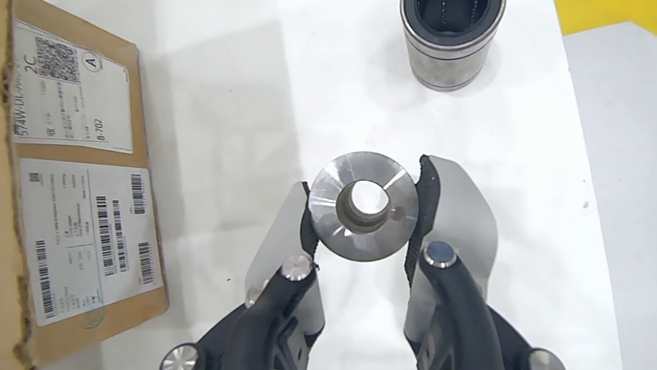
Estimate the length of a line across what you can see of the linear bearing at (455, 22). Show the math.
Real size ≈ 5.0 cm
Endpoints: (400, 0), (492, 37)
Size in the image = sqrt((492 - 400)^2 + (37 - 0)^2) = 99 px
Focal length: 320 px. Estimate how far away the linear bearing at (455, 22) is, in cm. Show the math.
Distance from the camera = focal length * real size / size in the image = 320 * 5.0 / 99 = 16.2 cm
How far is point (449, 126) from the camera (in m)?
0.22
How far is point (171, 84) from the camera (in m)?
0.27
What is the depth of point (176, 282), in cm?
26.6
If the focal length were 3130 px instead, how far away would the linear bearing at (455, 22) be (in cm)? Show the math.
Distance from the camera = focal length * real size / size in the image = 3130 * 5.0 / 99 = 158.1 cm
